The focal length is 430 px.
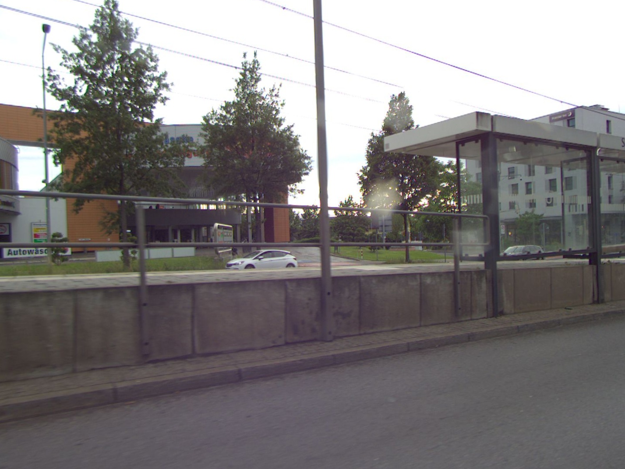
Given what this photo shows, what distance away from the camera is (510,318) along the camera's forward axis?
7.27 m

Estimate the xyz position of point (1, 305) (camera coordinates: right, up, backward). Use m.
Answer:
(-2.84, -0.62, -3.83)

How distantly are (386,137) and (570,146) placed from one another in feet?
14.5

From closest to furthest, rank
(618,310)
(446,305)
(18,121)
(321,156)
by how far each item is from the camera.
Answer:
(321,156), (446,305), (618,310), (18,121)

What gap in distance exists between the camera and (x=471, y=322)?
6855 mm

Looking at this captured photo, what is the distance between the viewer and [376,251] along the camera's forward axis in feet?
148

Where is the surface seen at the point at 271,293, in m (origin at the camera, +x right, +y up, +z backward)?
(-0.52, -0.72, -5.39)

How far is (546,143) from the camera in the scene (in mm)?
9325

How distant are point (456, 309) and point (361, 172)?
2943 cm

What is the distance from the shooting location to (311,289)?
18.7 feet

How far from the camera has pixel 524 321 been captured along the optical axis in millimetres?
7251

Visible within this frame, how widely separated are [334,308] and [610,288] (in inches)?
308

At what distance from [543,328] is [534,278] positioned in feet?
5.48

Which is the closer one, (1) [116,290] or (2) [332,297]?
(1) [116,290]

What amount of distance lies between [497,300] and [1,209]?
58205 millimetres

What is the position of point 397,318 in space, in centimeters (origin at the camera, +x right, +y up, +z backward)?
(127, -121, -652)

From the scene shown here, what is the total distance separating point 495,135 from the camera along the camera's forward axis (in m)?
7.97

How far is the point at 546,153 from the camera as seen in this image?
35.8ft

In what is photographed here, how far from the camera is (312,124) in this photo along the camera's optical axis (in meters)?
5.68

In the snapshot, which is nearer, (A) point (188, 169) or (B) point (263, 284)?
(B) point (263, 284)

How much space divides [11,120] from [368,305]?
59.2m

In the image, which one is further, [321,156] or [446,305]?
[446,305]

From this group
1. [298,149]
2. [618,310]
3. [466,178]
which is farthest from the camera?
[466,178]
